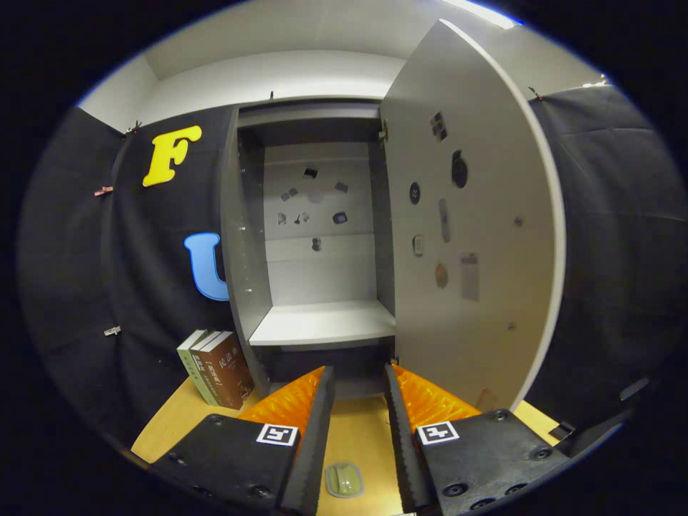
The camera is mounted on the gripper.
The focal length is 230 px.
The table at (354,437) and the cabinet at (318,236): which of them is farther from the lens?
the cabinet
which one closer to camera, the shelf at (325,324) or the point at (461,164)?
the point at (461,164)
Along the viewing direction, how far away is the point at (276,211) (cm)?
68.6 centimeters
How far is the point at (518,323) from me, looking through this camera (cm)?
14.2 centimeters
Which has more distance from the camera: the point at (426,126) or the point at (540,274)?
the point at (426,126)
Depth check: is the point at (366,253) in front of the point at (524,191) from the camera's point of view? Reply YES or NO.
NO
